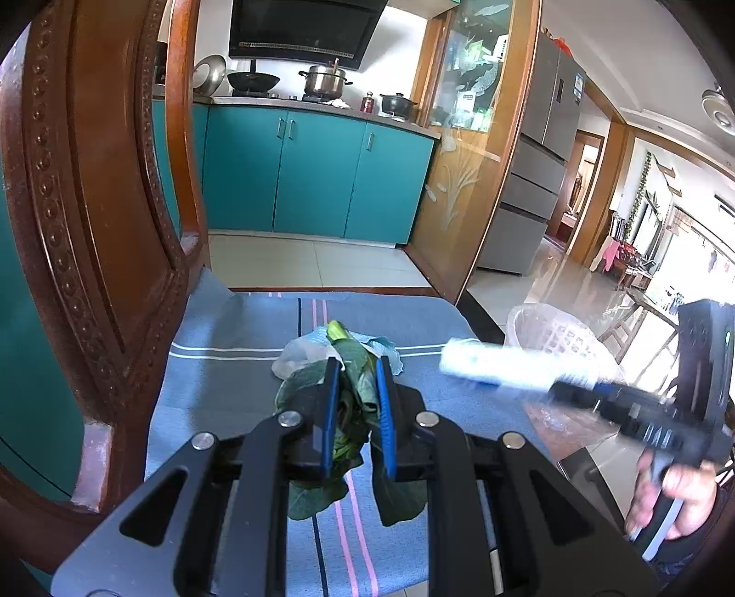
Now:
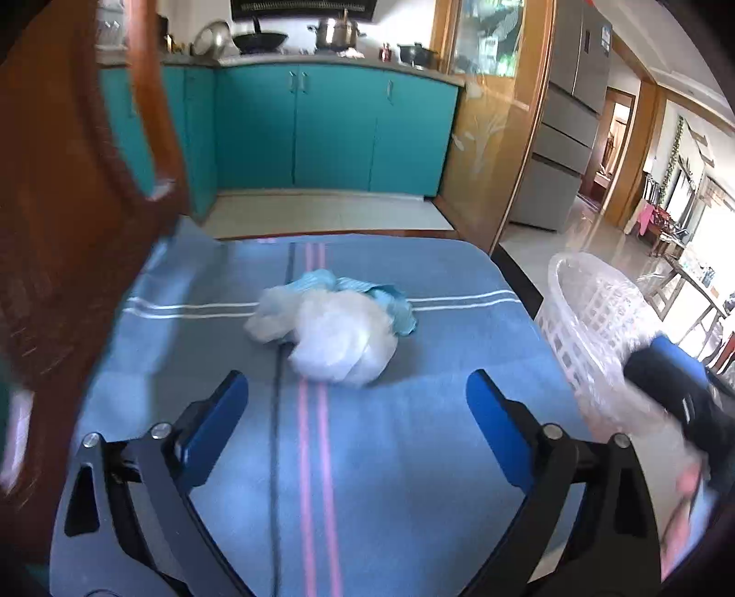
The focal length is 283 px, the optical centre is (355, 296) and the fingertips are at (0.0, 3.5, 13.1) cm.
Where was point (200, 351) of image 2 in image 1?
[234, 388]
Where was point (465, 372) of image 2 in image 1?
[443, 403]
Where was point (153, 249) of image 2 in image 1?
[187, 297]
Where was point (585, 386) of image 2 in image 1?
[538, 410]
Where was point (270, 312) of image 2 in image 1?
[293, 358]
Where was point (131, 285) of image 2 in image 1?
[177, 329]
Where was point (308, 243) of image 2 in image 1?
[313, 300]
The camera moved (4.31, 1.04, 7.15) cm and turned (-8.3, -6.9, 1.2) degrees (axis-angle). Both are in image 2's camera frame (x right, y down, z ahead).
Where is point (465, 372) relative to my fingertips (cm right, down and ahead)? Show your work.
In image 1: (443, 403)
Lens distortion: too large to triangulate
Depth ≈ 22.5 cm
Right of the camera ≈ 9.4 cm
Down from the camera ≈ 6.6 cm
Offset = (right, down, depth) − fingertips = (9.4, 6.6, 22.5) − (0.0, 3.5, 13.1) = (9.4, 3.1, 9.4) cm
Between the fingers? no
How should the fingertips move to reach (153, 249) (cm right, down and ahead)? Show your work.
In image 1: (187, 297)
Lens distortion: too large to triangulate
Depth ≈ 21.7 cm
Right of the camera ≈ -19.4 cm
Down from the camera ≈ -4.5 cm
Offset = (right, down, depth) − fingertips = (-19.4, -4.5, 21.7) − (0.0, 3.5, 13.1) = (-19.4, -8.0, 8.6) cm
Between the fingers? no
